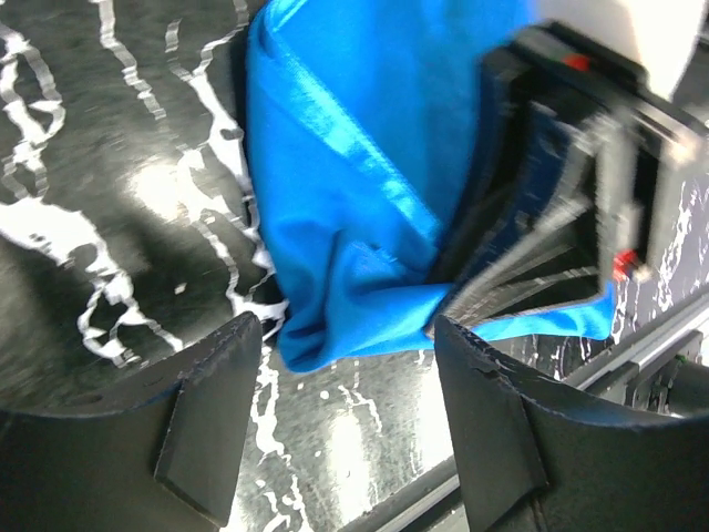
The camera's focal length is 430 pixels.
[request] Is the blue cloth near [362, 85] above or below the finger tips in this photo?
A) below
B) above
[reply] B)
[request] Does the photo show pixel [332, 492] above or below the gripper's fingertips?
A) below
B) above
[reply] A)
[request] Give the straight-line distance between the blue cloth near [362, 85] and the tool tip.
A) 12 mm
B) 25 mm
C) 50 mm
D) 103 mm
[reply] D)
